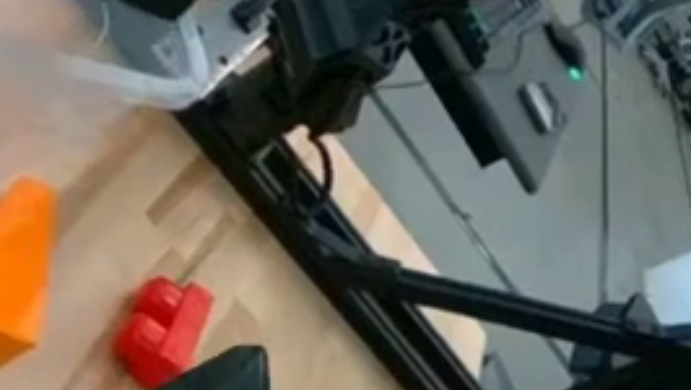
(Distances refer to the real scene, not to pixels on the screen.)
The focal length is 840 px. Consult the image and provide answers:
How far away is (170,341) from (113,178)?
12.8 cm

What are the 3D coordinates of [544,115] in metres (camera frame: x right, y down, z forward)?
(0.289, -0.115, 1.197)

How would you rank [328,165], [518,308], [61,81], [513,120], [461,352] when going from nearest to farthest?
[61,81] → [518,308] → [328,165] → [461,352] → [513,120]

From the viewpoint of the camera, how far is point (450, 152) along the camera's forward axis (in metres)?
3.037

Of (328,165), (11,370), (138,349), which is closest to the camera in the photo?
(11,370)

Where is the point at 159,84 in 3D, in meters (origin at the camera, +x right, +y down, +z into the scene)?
(-0.082, -0.050, 0.401)

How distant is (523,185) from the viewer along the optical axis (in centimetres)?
106.9

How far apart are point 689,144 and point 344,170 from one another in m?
4.648

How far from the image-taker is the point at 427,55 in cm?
103.9

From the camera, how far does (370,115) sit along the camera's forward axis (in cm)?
266.7

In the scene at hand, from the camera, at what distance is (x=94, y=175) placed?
561 mm

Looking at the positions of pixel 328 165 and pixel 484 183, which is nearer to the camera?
pixel 328 165

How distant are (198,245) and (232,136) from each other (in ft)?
0.311

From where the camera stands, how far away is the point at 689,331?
0.638m

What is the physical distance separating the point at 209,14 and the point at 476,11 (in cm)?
44.2

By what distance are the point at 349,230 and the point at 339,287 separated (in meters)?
0.057

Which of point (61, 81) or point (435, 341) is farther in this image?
point (435, 341)

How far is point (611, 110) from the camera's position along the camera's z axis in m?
5.188

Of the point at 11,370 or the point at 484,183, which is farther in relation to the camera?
the point at 484,183

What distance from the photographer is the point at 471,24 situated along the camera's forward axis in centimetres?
104.0

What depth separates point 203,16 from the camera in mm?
708

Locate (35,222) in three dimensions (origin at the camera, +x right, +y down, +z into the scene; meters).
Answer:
(-0.159, 0.015, 0.468)

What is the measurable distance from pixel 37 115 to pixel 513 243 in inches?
110.75
